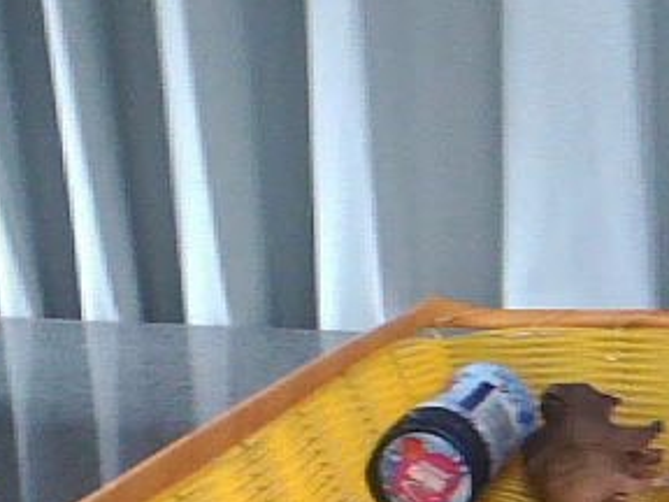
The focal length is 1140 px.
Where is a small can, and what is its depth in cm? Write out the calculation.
Location: (433, 461)
Edges: (413, 409), (494, 475)
Apparent span = √((494 - 413)² + (475 - 409)²) = 104 px
True span ≈ 4.3 cm
Distance from the camera = focal length · true span / apparent span = 1140 · 4.3 / 104 = 47.1 cm
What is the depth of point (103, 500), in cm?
34.8
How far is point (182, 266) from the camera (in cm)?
86.8
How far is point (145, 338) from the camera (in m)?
0.81
